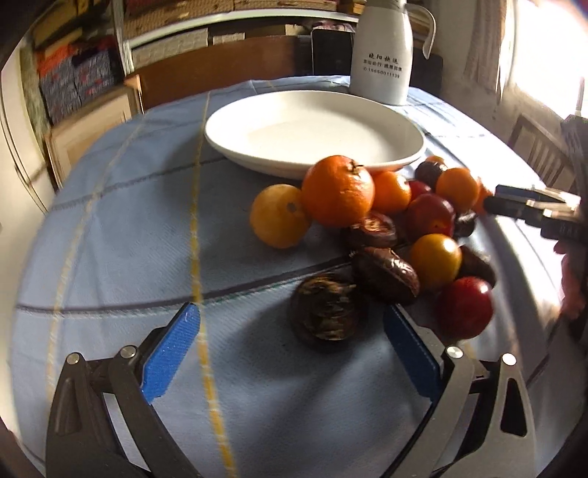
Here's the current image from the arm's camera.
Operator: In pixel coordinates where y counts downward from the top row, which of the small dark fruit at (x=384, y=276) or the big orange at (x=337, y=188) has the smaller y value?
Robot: The big orange
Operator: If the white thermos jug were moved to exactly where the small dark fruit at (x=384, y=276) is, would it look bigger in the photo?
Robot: Yes
